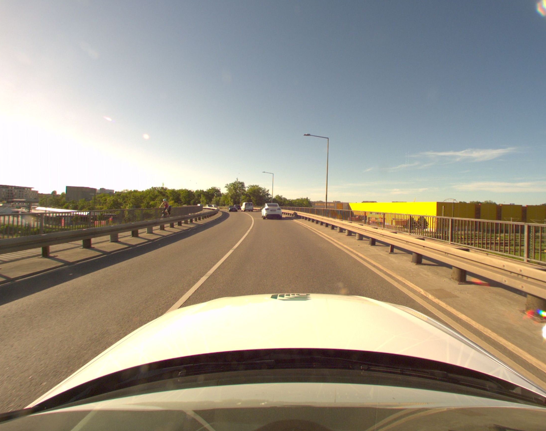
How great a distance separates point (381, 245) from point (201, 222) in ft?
49.3

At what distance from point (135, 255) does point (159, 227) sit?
737 centimetres

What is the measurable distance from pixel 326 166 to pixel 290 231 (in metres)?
13.7

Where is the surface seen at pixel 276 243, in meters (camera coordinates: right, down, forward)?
(0.16, 1.04, 9.16)

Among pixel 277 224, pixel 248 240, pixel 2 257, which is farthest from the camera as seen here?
pixel 277 224

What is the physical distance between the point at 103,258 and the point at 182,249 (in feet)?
7.20

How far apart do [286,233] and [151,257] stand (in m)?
6.48

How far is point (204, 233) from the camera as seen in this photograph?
514 inches

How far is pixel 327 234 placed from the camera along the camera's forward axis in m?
11.4

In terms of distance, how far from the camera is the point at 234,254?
24.7ft

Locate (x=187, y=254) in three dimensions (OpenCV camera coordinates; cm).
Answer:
(-260, 118, 766)

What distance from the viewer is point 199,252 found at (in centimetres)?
787

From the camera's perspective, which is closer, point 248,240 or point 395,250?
point 395,250

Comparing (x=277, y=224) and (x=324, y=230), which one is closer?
(x=324, y=230)

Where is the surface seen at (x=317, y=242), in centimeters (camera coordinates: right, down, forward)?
(179, 104, 937)

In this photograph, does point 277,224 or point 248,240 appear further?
point 277,224

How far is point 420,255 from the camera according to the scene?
547 centimetres

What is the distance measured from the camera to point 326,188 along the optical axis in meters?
25.1

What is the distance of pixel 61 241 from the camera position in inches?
278

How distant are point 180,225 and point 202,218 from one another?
666cm

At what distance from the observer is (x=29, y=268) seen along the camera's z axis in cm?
604

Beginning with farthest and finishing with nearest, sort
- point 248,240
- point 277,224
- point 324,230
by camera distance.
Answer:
point 277,224
point 324,230
point 248,240

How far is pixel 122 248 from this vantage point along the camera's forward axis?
8.79m
